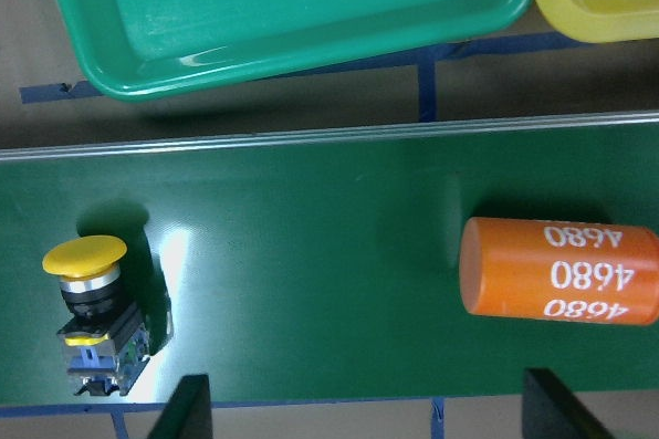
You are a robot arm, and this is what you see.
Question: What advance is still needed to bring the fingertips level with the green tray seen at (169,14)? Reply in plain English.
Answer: 153mm ahead.

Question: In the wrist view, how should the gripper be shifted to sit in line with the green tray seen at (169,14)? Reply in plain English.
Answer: Needs 102mm to the left and 147mm up to point at the green tray seen at (169,14).

